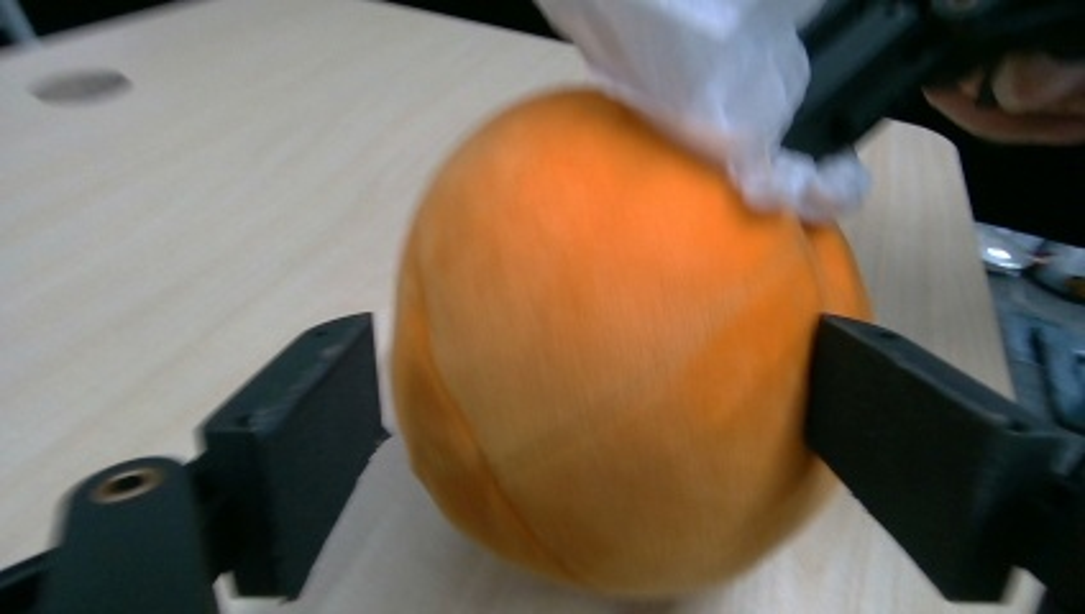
How wide do my fingers need to spread to hold the orange plush ball? Write numbers in words.
Answer:
eighty-seven millimetres
Compute the depth of the wipe in camera coordinates. Write numbers in words.
Answer:
ninety-four millimetres
